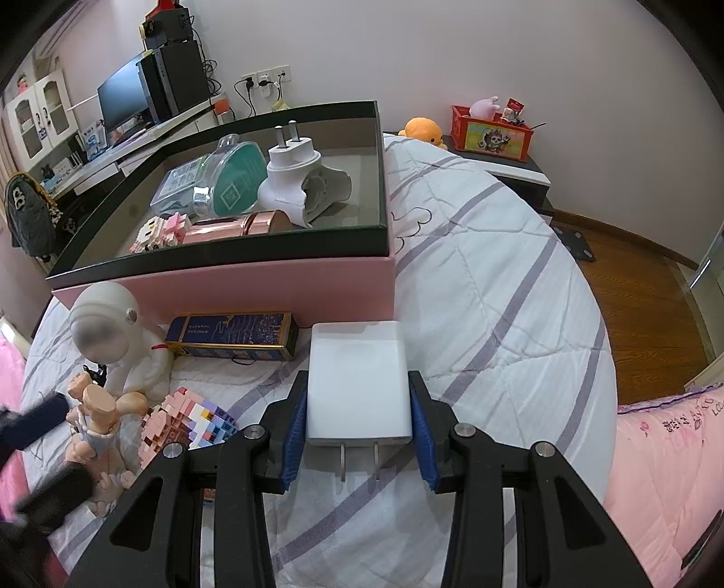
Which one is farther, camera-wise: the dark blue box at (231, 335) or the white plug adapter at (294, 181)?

The white plug adapter is more distant.

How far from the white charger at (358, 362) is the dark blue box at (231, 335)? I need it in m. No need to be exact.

About 0.07 m.

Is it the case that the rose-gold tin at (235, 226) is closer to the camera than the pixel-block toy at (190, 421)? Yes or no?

no

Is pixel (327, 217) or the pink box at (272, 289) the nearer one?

The pink box at (272, 289) is closer.

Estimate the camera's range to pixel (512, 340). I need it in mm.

Somewhere near 126 mm.

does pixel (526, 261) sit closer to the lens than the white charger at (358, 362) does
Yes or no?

no

